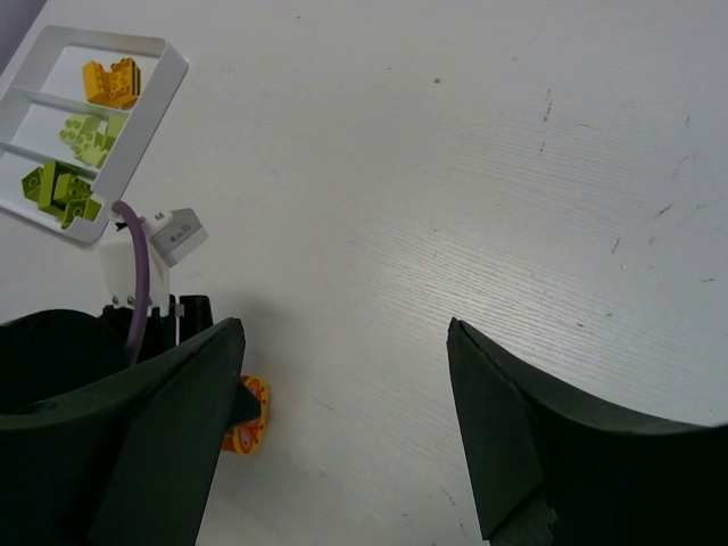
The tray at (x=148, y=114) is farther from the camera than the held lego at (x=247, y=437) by 17.2 centimeters.
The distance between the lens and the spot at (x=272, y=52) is 52.1 centimeters.
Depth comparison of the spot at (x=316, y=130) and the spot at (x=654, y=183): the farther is the spot at (x=316, y=130).
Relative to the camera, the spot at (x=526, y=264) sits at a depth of 35.9 centimeters.
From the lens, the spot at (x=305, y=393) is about 38.8 centimeters away.
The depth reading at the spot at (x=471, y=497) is 32.4 centimeters.
